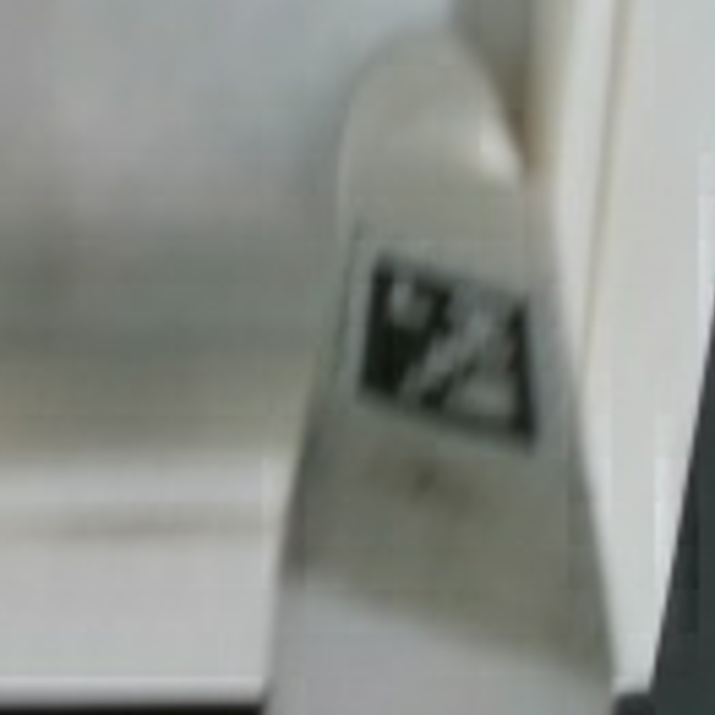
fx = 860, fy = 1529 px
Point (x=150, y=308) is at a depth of 6.9 inches.
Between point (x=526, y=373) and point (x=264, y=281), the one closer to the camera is point (x=526, y=373).
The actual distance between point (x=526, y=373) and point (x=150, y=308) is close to 3.7 inches.
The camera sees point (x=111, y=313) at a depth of 6.9 inches.
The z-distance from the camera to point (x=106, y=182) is 6.6 inches.
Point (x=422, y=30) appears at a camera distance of 6.5 inches.
